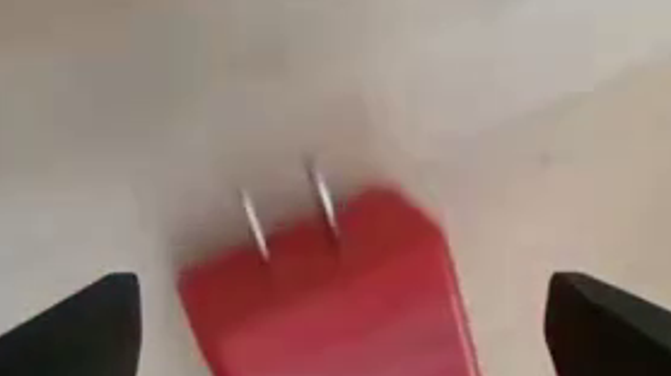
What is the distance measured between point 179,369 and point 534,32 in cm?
9.5

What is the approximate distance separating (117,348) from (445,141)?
0.272 feet

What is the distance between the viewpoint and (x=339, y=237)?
14.2 centimetres

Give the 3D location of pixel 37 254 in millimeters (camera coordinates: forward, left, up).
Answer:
(133, 52, -12)

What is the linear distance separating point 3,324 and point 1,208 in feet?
0.073

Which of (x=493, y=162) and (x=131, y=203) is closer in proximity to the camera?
(x=131, y=203)

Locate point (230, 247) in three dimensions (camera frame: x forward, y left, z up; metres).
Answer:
(0.145, 0.020, -0.011)

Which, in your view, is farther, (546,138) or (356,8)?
(546,138)

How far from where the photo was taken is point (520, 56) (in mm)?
153

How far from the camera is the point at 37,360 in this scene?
0.075m

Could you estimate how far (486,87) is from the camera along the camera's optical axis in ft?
0.501

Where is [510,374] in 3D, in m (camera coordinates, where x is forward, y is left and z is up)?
(0.180, -0.039, -0.042)

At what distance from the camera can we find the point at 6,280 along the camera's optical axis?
13.2 centimetres

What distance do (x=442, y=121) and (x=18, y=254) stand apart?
82 mm

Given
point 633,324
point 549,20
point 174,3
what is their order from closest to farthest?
point 633,324 < point 174,3 < point 549,20

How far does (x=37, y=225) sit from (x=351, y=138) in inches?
2.30

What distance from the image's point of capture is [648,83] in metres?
0.166

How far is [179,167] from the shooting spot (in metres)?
0.137

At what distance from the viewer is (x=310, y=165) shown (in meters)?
0.145

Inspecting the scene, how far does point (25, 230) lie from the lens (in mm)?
131

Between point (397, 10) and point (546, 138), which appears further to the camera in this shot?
point (546, 138)

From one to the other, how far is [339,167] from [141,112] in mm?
39

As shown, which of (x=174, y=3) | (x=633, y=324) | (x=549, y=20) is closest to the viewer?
(x=633, y=324)
